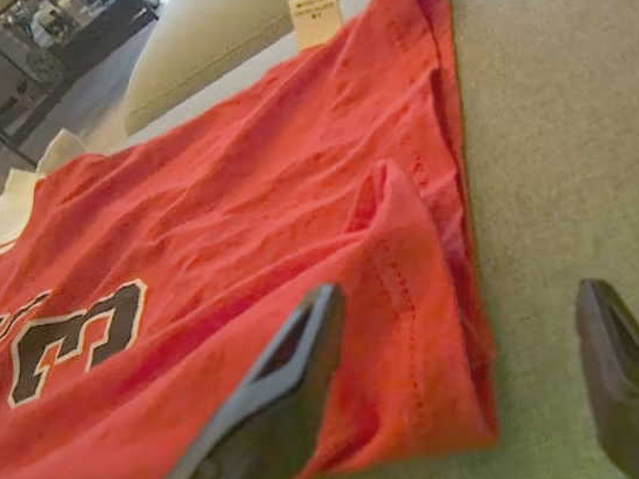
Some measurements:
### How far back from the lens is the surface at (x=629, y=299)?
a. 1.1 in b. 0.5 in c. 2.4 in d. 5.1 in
d. 5.1 in

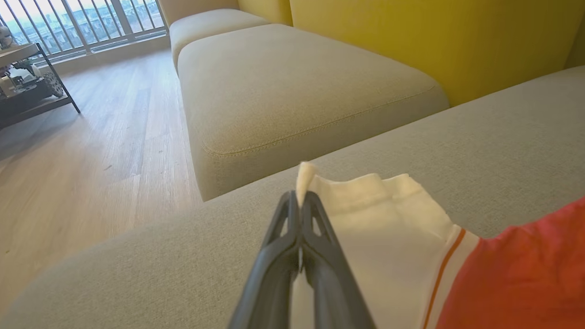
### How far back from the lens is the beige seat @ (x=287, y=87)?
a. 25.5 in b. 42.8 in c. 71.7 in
a. 25.5 in

